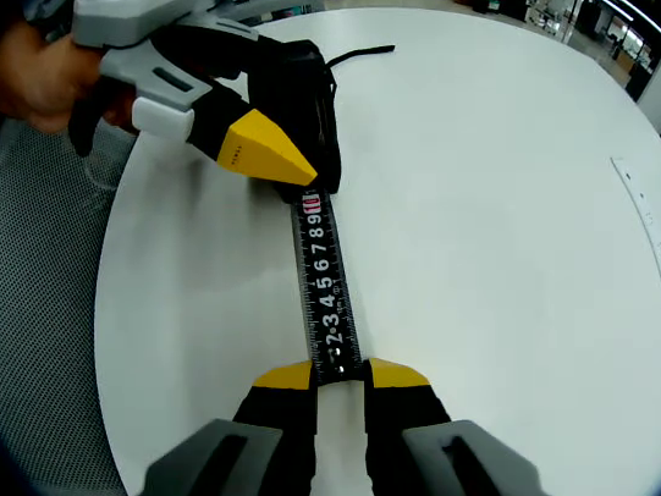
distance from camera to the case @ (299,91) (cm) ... 11
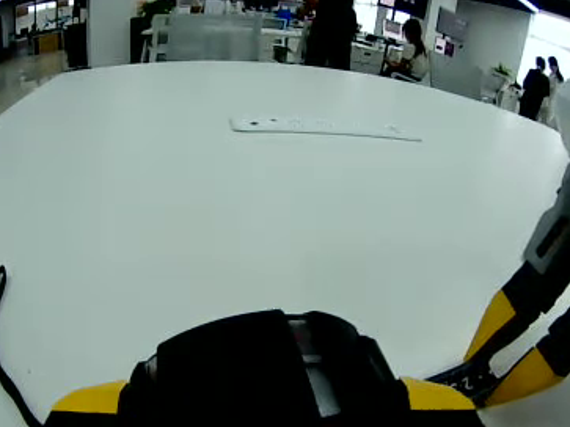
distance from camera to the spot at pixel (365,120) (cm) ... 53
